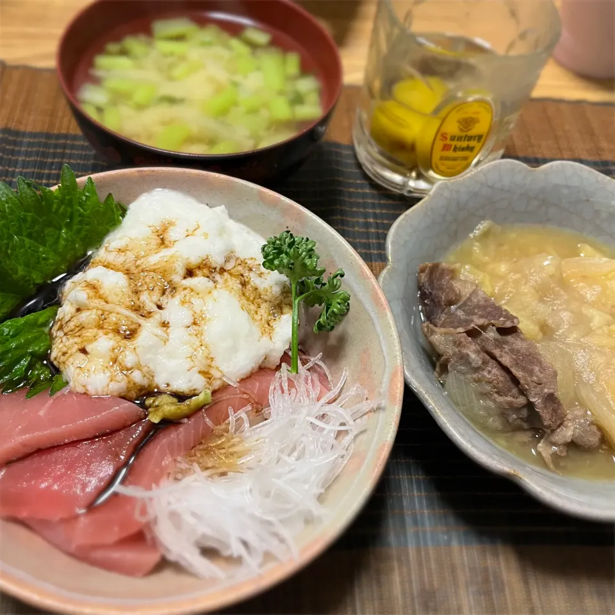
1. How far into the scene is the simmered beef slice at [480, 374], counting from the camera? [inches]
11.5
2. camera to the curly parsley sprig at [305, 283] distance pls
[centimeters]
28.5
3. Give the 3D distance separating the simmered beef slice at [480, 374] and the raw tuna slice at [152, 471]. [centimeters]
12.1
